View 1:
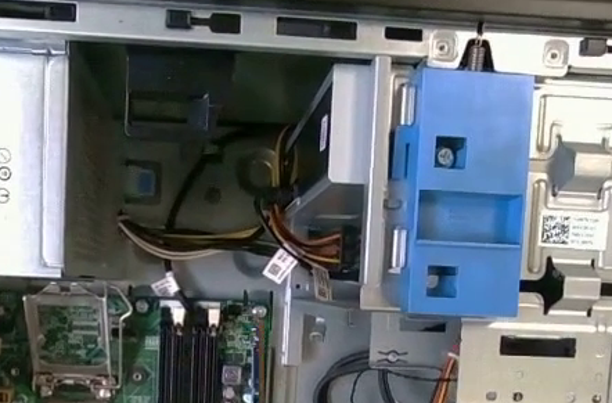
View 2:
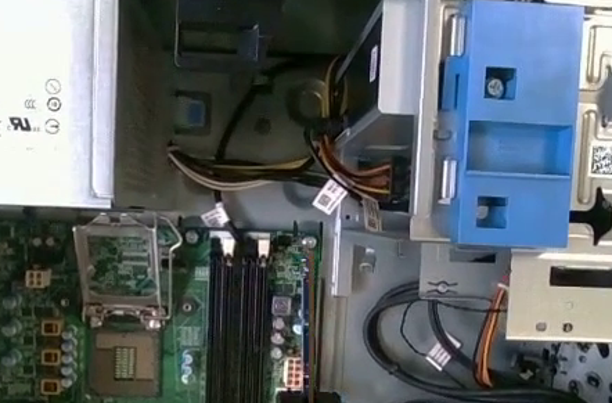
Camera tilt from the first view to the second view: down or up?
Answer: down
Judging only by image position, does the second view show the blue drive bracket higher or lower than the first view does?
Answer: higher
